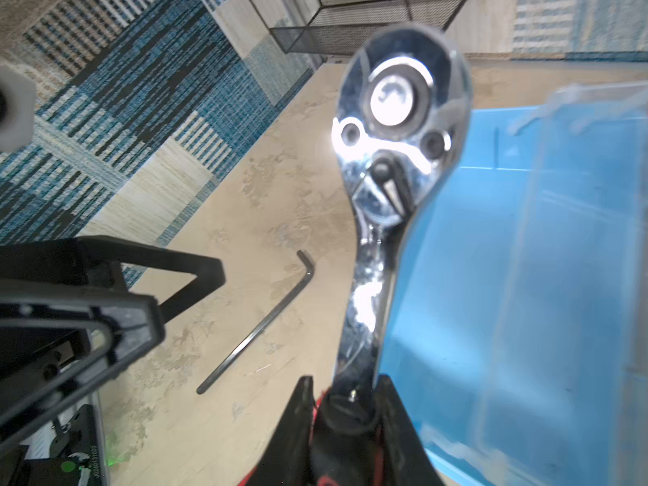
d(the spot at 365,425, the spot at 89,42) (cm):
63.6
the spot at 89,42 distance to camera (cm):
45.5
farthest of the spot at 305,378 and the spot at 369,383:
spot at 305,378
depth offset the spot at 420,335 relative to the spot at 365,425 (cm):
18.1
distance from the spot at 542,198 to the spot at 420,335 (cm):
17.2
depth reading for the spot at 542,198 (cm):
25.0
3D dist the spot at 369,383 to the spot at 223,82 (cm):
65.7
